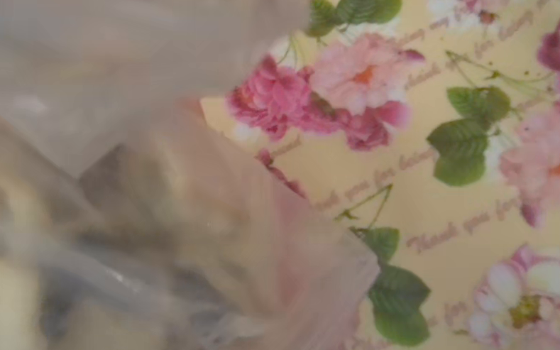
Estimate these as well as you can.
From the viewpoint of this photo, point <529, 74> is 18.7 cm away.
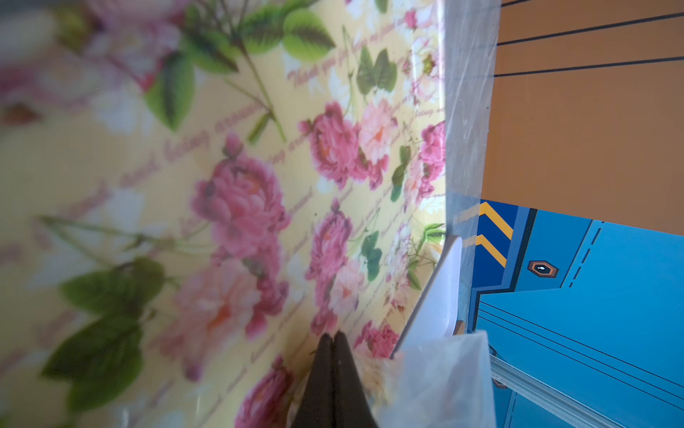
From the viewpoint of this photo, point <496, 227> is 46.6 cm away.
